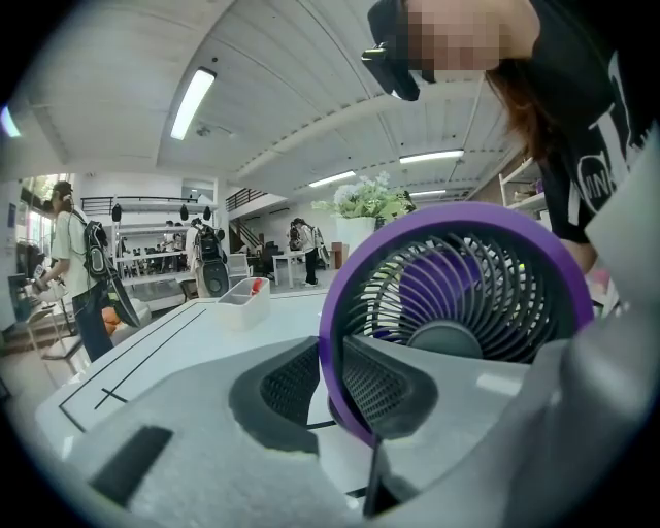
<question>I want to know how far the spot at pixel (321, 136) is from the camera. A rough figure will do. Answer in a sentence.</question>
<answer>It's about 2.4m away.</answer>
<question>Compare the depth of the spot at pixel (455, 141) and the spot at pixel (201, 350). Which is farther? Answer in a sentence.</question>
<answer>The spot at pixel (455, 141) is more distant.</answer>
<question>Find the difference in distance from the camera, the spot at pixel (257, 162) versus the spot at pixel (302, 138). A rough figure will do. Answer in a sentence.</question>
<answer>The spot at pixel (257, 162) is 0.6m farther back.</answer>
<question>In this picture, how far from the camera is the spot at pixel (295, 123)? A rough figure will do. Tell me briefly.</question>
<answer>1.9m, roughly.</answer>
